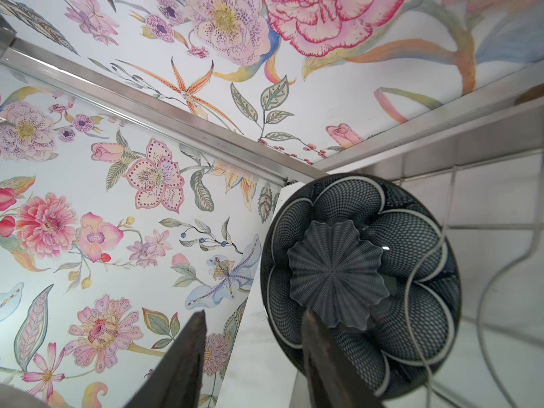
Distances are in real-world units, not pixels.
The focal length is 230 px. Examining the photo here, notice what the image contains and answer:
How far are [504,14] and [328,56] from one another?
130mm

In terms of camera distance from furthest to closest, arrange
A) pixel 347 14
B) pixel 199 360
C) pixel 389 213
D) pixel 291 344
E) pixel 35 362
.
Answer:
pixel 35 362 > pixel 347 14 > pixel 389 213 > pixel 291 344 > pixel 199 360

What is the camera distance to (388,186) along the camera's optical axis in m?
0.15

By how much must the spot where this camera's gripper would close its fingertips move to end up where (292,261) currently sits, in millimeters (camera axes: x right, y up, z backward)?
(24, 7, -72)

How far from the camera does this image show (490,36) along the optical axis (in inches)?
7.37

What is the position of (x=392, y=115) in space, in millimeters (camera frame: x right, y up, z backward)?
(151, 105, -298)

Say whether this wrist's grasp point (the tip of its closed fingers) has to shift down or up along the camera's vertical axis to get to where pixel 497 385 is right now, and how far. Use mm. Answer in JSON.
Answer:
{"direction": "down", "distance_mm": 45}

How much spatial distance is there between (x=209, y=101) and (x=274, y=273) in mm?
365

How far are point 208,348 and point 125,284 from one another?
250 millimetres

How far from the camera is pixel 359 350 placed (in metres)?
0.15

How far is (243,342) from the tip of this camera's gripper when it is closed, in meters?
0.44

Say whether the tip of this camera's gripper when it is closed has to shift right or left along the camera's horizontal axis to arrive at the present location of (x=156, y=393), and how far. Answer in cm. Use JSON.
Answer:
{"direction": "left", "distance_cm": 1.9}

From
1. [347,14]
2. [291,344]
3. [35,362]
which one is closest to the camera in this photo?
[291,344]

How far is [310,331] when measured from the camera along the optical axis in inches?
3.40

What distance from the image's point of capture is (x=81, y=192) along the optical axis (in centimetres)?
48.6

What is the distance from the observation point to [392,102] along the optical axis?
279 mm

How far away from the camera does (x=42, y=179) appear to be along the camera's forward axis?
0.46 m

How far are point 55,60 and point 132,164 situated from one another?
1.418 ft

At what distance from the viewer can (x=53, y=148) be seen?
1.543 ft

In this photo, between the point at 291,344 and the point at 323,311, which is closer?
the point at 291,344

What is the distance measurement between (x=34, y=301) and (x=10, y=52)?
1.789 feet

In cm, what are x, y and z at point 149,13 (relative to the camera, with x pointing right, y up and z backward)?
(-15.4, 22.3, -26.1)

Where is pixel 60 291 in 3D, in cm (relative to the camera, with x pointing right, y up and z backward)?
(-46.7, -18.1, -46.8)

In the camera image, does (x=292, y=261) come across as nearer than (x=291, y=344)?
No

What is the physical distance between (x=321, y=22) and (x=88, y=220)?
581mm

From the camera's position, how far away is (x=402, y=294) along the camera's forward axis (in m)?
0.16

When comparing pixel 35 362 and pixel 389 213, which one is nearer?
pixel 389 213
